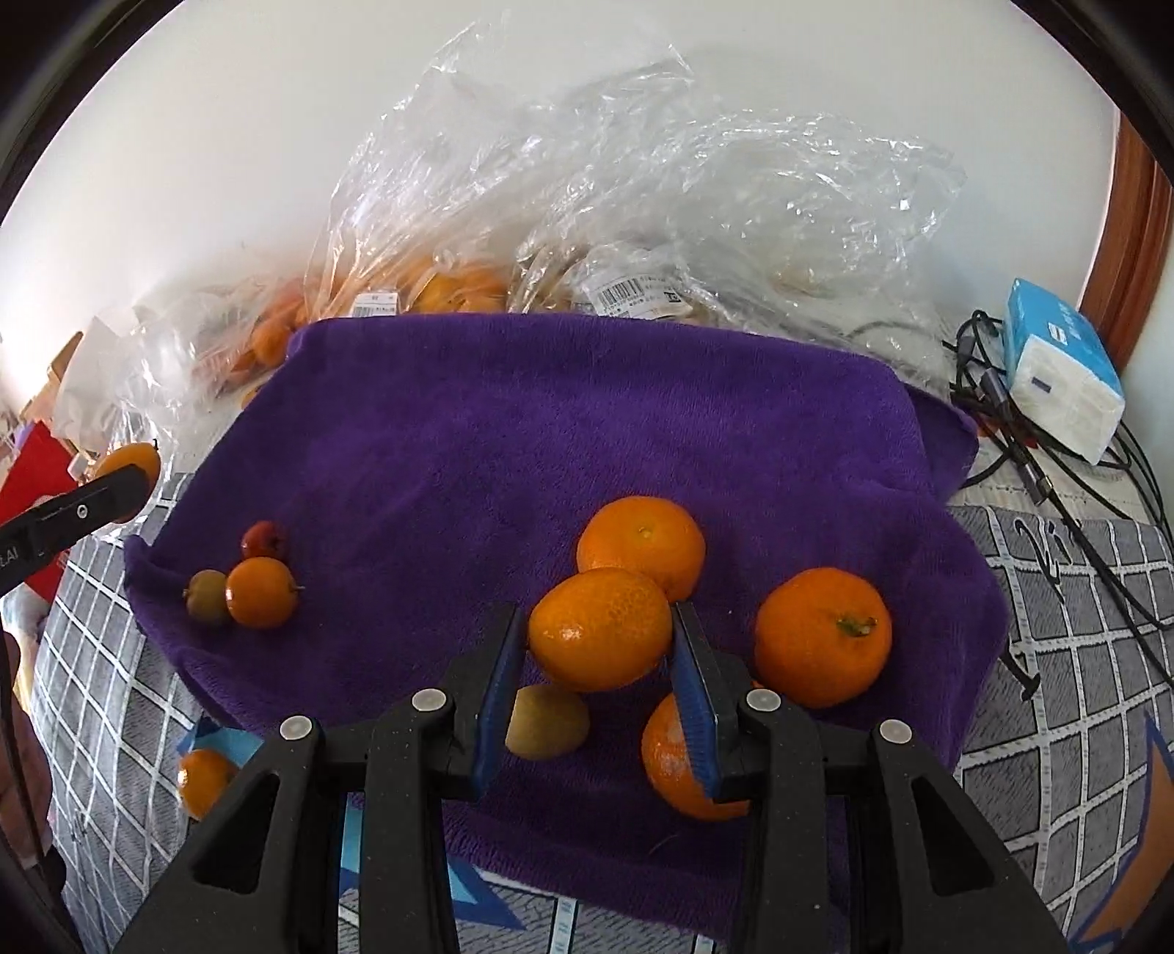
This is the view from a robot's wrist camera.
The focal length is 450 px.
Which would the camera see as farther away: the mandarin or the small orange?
the small orange
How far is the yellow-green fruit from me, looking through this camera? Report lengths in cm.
~11.0 centimeters
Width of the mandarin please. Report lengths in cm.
~3.4 centimeters
